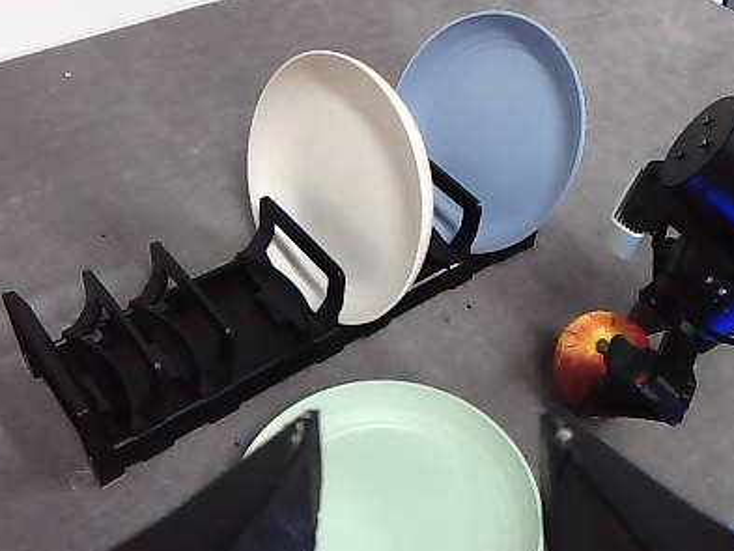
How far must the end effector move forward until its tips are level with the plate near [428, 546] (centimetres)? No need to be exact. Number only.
33
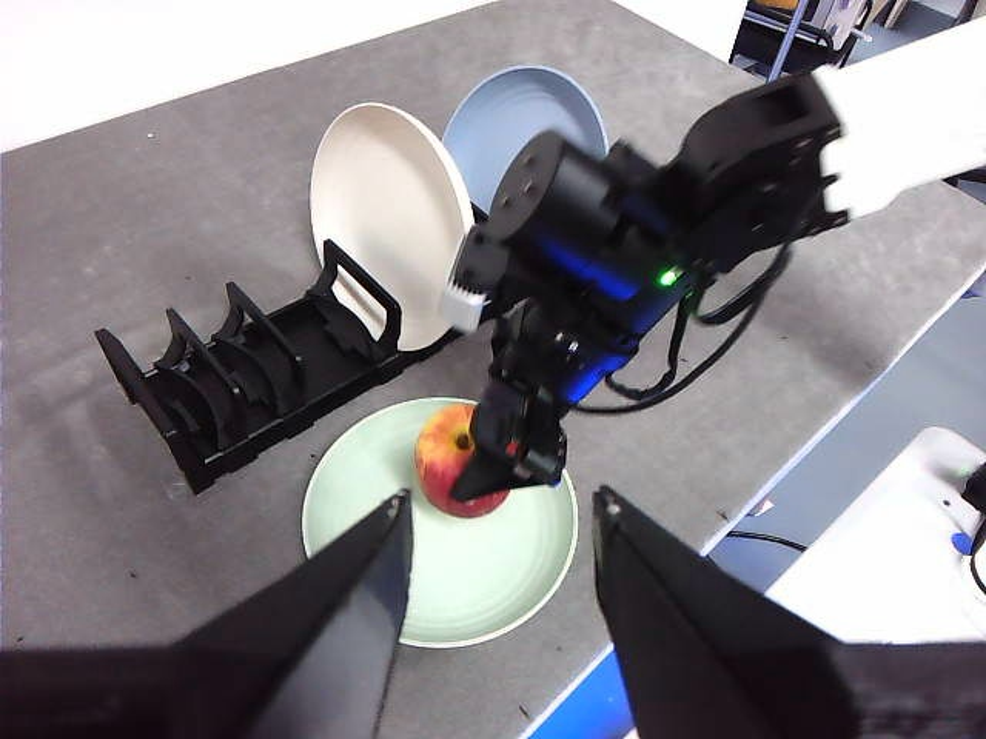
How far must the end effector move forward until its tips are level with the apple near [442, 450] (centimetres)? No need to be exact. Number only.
32
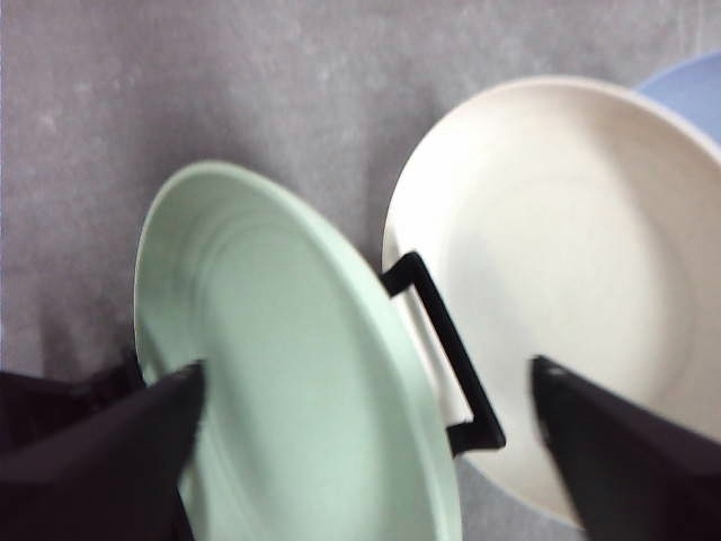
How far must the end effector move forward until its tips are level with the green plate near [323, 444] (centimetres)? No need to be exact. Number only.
4
